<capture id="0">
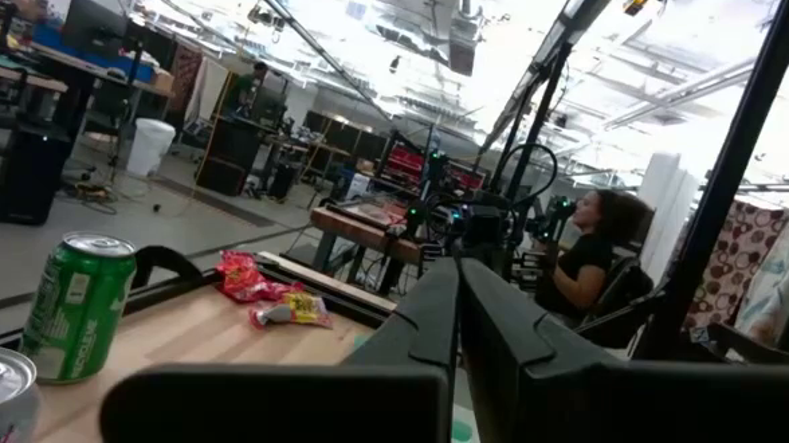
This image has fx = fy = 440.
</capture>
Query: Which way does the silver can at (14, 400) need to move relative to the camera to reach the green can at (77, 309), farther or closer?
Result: farther
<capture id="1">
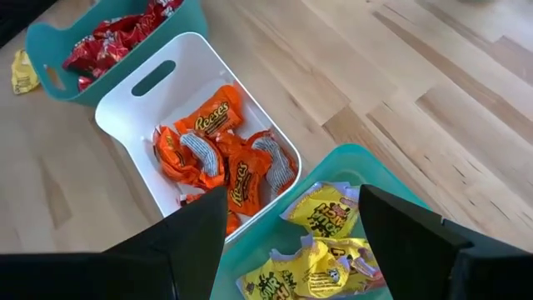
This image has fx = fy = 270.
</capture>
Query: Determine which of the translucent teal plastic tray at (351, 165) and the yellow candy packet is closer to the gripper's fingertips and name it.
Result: the yellow candy packet
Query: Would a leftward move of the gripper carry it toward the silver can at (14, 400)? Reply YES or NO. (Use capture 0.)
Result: YES
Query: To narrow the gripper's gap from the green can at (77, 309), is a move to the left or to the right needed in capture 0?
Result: left
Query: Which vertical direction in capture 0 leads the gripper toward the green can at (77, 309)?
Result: down
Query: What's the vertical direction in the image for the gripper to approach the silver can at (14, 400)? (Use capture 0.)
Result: down
